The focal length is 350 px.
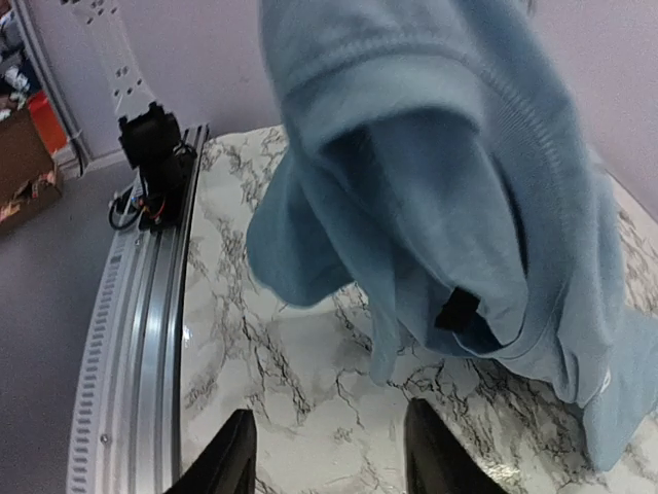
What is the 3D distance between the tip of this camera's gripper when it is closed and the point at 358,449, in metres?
0.206

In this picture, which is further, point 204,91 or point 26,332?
point 204,91

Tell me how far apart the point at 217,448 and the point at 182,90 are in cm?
71.2

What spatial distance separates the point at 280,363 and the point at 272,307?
0.067 metres

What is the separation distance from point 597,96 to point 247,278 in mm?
685

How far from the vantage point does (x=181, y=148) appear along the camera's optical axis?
59.9cm

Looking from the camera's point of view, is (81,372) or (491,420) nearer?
(491,420)

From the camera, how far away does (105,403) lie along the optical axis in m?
0.298

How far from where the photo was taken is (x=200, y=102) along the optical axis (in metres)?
0.661

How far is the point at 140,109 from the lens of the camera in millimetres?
418

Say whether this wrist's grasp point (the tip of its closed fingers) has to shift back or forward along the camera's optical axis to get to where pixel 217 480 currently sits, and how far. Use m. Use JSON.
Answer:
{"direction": "back", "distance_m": 0.033}

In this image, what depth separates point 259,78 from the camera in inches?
25.66

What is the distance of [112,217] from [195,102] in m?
0.301

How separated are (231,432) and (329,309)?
11.25 inches

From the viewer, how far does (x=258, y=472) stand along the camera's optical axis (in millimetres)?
250

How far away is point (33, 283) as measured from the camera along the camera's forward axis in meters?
0.427

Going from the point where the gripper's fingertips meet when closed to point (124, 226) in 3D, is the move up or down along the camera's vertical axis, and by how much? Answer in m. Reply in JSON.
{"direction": "up", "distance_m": 0.077}

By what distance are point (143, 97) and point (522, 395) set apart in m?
0.561

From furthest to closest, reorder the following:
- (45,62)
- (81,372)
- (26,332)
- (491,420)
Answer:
(45,62) > (26,332) > (81,372) > (491,420)

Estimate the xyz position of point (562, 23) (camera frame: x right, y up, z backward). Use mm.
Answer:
(490, 446, -502)

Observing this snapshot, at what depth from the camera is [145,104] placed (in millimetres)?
418

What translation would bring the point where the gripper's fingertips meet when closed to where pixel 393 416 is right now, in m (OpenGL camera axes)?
(0.061, -0.096, -0.183)

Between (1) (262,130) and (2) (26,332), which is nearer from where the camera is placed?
(2) (26,332)

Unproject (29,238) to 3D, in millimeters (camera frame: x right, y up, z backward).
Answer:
(-545, 11, -508)

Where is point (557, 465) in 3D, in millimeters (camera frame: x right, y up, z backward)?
(205, -192, -217)

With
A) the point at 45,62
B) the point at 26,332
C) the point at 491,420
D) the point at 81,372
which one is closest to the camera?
the point at 491,420

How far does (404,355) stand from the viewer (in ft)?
1.036
